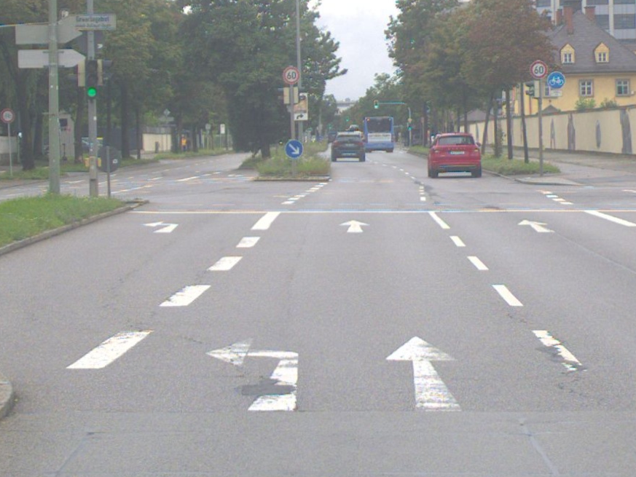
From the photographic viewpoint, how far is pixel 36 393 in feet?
47.2

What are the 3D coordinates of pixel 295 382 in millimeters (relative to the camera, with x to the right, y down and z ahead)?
(-140, 885, 15415)

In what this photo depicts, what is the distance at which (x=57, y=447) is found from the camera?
12232 mm

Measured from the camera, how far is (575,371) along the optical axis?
53.4 feet

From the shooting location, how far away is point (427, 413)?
13.8 meters

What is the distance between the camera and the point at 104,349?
17.8 metres

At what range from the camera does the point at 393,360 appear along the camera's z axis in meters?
17.0

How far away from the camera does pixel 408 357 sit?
673 inches

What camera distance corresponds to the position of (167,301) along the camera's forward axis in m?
23.0

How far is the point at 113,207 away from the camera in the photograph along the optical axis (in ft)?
144
